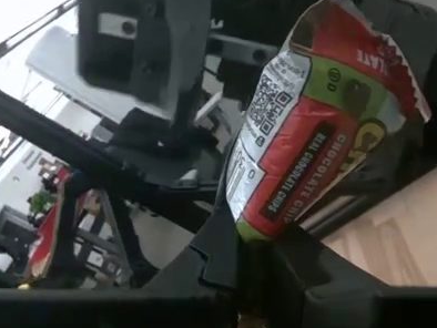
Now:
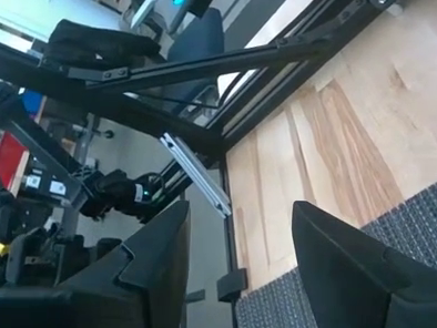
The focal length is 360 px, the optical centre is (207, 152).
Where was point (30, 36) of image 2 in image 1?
[100, 113]
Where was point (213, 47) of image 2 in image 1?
hidden
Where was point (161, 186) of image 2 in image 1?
hidden
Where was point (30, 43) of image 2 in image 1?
[99, 119]
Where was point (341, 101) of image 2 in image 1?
[399, 241]
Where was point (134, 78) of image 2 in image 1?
[203, 189]
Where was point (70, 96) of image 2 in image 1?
[143, 197]
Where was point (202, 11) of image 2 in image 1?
hidden
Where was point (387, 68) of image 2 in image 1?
out of view
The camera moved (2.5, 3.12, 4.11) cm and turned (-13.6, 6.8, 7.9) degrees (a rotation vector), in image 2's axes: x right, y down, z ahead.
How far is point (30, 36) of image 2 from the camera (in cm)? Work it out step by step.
Same point in image 1: (100, 113)
Lens distortion: small
With the camera's turn undone = (100, 113) rotated by (13.6, -6.8, -7.9) degrees = (33, 39)
Parallax in x = 33 - 30 = 3 px, too small to triangulate
Depth ≈ 351.9 cm
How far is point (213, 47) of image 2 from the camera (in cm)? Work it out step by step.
Same point in image 1: hidden, so can't triangulate
Depth ≈ 155.9 cm
